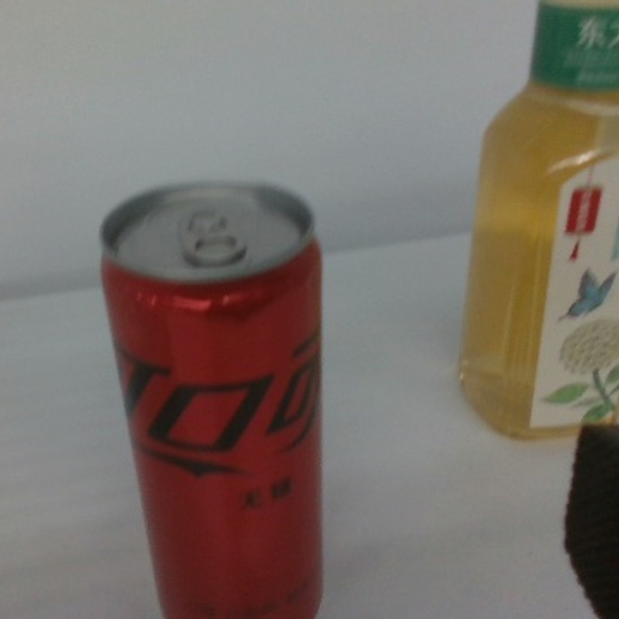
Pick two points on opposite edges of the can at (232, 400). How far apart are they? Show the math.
Physical size ≈ 5.3 cm
Edges: (123, 404), (319, 398)
Size in pixels = √((319 - 123)² + (404 - 398)²) = 196 px
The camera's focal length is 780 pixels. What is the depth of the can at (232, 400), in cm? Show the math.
Distance = focal length · physical size / size in pixels = 780 · 5.3 / 196 = 21.1 cm
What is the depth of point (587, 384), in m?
0.317
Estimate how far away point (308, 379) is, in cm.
20.5
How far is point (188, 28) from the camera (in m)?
0.436
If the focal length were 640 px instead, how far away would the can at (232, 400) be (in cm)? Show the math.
Distance = focal length · physical size / size in pixels = 640 · 5.3 / 196 = 17.3 cm
